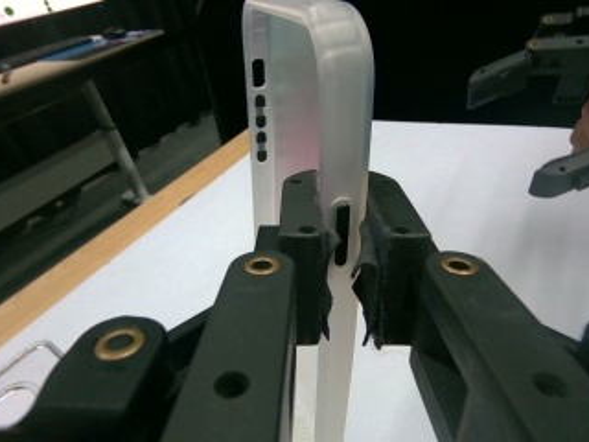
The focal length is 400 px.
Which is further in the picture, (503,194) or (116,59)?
(116,59)

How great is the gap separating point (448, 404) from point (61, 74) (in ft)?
4.149

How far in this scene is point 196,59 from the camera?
98.64 inches

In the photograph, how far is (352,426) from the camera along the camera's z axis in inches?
9.88

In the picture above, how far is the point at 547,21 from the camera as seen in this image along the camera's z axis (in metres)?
0.240

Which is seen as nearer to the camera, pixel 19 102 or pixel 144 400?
pixel 144 400

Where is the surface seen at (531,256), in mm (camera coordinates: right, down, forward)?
(205, 31, 336)

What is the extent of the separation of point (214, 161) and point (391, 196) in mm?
590

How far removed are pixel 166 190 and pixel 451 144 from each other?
413 mm

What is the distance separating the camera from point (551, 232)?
13.93 inches

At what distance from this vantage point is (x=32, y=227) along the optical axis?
6.287ft

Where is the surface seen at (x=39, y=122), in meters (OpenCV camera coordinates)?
(-1.042, -0.404, 1.665)

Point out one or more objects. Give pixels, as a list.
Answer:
- translucent white phone case (310, 118)

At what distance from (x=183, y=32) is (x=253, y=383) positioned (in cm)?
147.4

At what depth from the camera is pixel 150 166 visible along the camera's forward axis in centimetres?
223.2

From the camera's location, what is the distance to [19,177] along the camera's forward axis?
1539mm

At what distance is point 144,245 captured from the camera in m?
0.464

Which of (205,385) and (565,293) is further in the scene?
(565,293)
